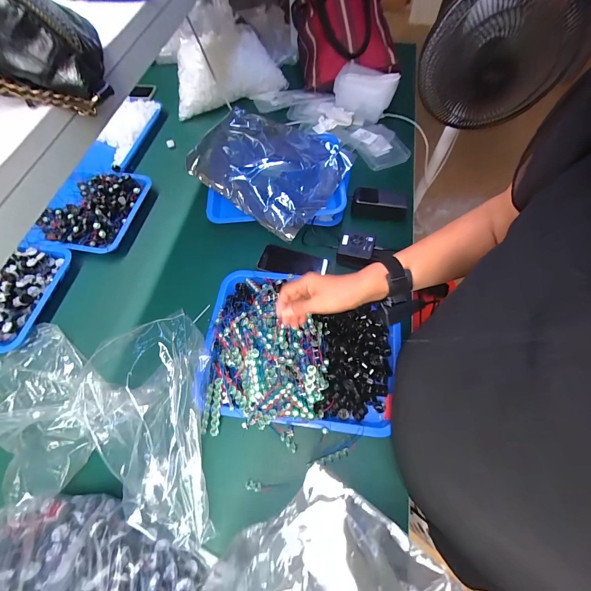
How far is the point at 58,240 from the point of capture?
2.239 ft

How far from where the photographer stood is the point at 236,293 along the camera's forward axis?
642mm

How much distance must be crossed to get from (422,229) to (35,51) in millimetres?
1627

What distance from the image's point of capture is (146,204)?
0.788m

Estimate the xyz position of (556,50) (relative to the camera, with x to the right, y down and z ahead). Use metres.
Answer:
(0.529, -0.496, 0.584)

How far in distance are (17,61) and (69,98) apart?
0.120 feet

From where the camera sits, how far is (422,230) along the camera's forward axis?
1572 mm

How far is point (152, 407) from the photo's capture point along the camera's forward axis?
0.525 metres

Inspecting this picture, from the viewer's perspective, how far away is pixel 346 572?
297 mm

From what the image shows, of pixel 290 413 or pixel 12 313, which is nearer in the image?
pixel 290 413

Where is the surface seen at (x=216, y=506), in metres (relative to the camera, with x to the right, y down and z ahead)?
(-0.129, 0.345, 0.469)

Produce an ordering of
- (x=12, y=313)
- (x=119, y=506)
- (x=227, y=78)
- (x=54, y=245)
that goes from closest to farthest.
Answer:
1. (x=119, y=506)
2. (x=12, y=313)
3. (x=54, y=245)
4. (x=227, y=78)

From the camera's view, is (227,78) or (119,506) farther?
(227,78)

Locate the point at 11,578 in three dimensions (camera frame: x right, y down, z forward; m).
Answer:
(-0.391, 0.390, 0.396)

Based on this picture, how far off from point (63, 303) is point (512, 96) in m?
1.153

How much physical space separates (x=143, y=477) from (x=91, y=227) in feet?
1.870

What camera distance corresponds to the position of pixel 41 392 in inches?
22.29

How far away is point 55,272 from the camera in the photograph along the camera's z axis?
0.672m

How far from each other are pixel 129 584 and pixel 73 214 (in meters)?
0.736

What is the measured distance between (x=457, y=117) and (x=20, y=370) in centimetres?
111.7

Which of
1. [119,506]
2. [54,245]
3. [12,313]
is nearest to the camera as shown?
[119,506]

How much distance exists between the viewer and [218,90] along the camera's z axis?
0.814m
